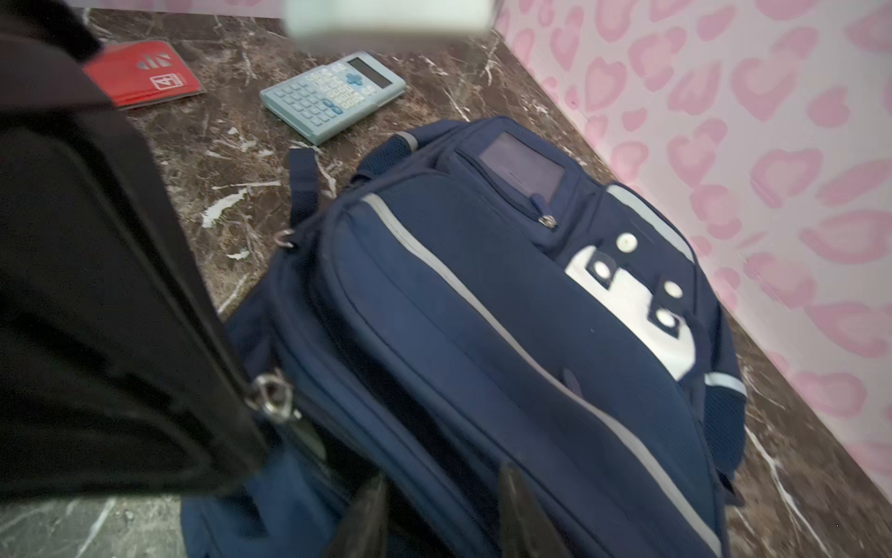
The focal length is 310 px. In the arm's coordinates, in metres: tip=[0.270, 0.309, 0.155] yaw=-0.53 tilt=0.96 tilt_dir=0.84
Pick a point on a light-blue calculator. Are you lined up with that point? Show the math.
Light-blue calculator: at (336, 94)
Going straight down, the gripper lands at: (381, 453)
Error right in the picture ≈ -0.082 m
Error up in the picture ≈ 0.350 m
Picture right, in the arm's axes = (cos(yaw), sin(yaw)) = (cos(-0.53), sin(-0.53)) = (0.863, -0.506)
Picture up, in the arm's axes = (-sin(yaw), cos(yaw)) = (0.506, 0.863)
Move = error right * picture right + error up * picture up = -0.082 * (0.863, -0.506) + 0.350 * (0.506, 0.863) = (0.106, 0.344) m
New position = tip + move = (0.270, 0.309) + (0.106, 0.344) = (0.376, 0.653) m
Length of the move = sqrt(0.106^2 + 0.344^2) = 0.360 m
Lined up (within 0.02 m)? 0.360 >= 0.02, so no
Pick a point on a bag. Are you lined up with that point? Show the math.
Bag: at (484, 318)
Going straight down, the gripper lands at: (381, 453)
Error right in the picture ≈ 0.032 m
Error up in the picture ≈ 0.056 m
Picture right, in the arm's axes = (cos(yaw), sin(yaw)) = (cos(-0.53), sin(-0.53)) = (0.863, -0.506)
Picture up, in the arm's axes = (-sin(yaw), cos(yaw)) = (0.506, 0.863)
Move = error right * picture right + error up * picture up = 0.032 * (0.863, -0.506) + 0.056 * (0.506, 0.863) = (0.056, 0.032) m
New position = tip + move = (0.270, 0.309) + (0.056, 0.032) = (0.326, 0.341) m
Length of the move = sqrt(0.056^2 + 0.032^2) = 0.064 m
Lined up (within 0.02 m)? 0.064 >= 0.02, so no
